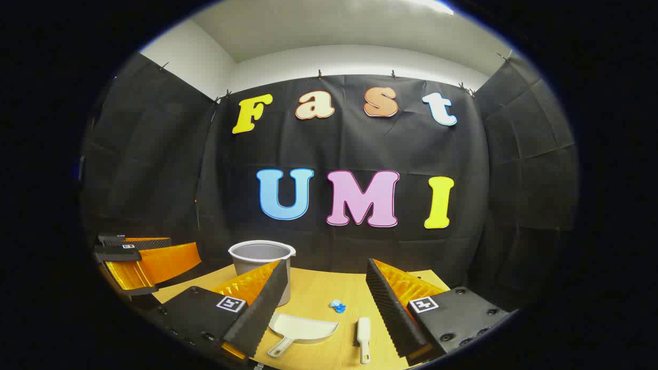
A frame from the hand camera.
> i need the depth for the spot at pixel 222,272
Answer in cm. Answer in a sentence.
The range from the camera to the spot at pixel 222,272 is 63.0 centimeters.
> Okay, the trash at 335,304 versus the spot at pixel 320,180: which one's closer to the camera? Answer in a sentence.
Of the trash at 335,304 and the spot at pixel 320,180, the camera is closer to the trash at 335,304.
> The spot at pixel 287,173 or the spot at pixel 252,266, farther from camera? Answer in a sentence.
Seen from the camera, of the spot at pixel 287,173 and the spot at pixel 252,266 the further one is the spot at pixel 287,173.
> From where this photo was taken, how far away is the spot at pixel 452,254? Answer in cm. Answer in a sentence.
The distance from the camera to the spot at pixel 452,254 is 70.5 centimeters.
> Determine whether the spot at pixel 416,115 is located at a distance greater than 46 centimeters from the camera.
yes
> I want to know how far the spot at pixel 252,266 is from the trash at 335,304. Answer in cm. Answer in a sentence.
The Euclidean distance from the spot at pixel 252,266 to the trash at 335,304 measures 32.9 centimeters.
